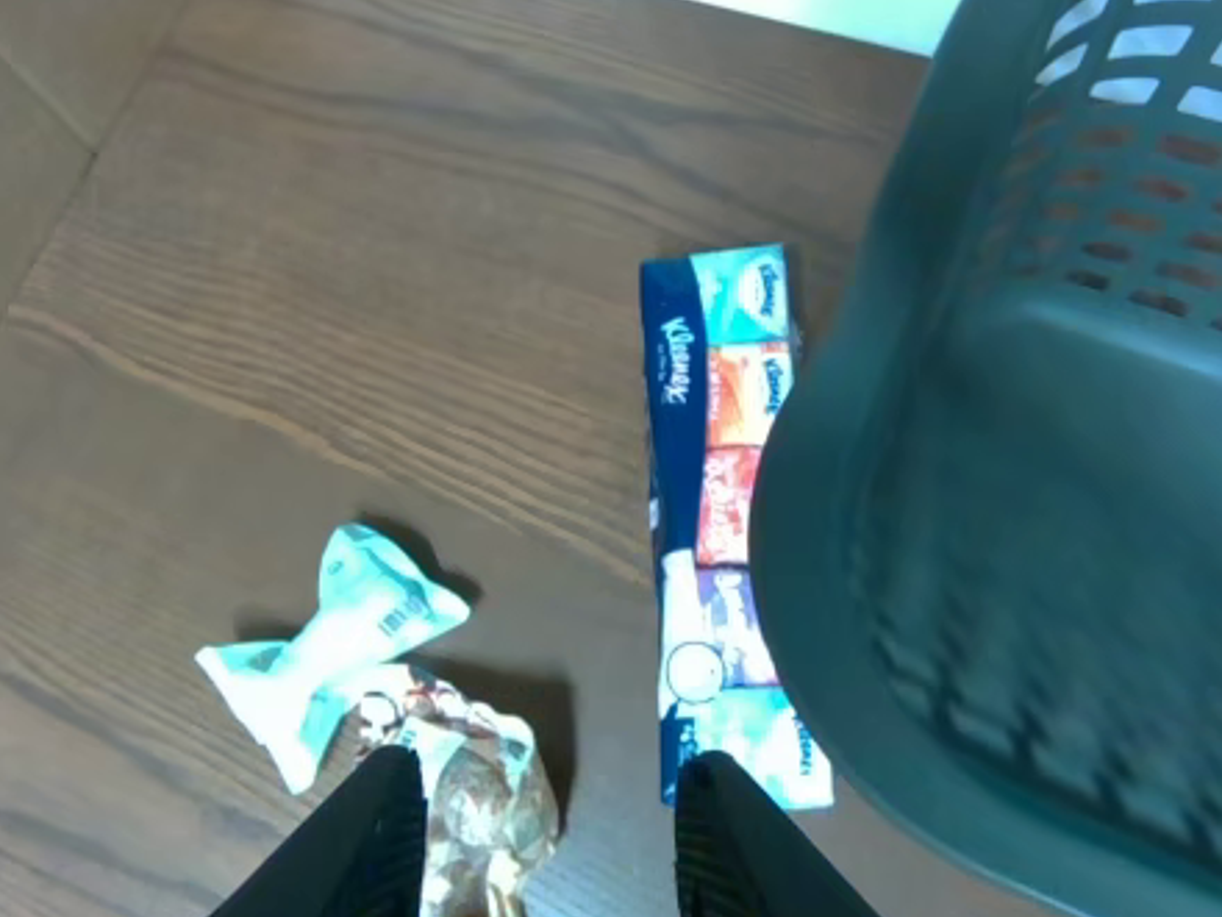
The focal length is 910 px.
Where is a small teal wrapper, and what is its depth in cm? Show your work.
Location: (337, 643)
Edge pixels: (245, 729), (408, 554)
Size in the image = sqrt((408 - 245)^2 + (729 - 554)^2) = 239 px
Actual size: about 11.8 cm
Distance = focal length * actual size / size in the image = 910 * 11.8 / 239 = 44.9 cm
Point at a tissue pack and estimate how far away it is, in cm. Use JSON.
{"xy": [726, 532], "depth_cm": 41.3}
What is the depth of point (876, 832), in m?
0.427
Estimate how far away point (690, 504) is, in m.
0.420
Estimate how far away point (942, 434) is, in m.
0.434
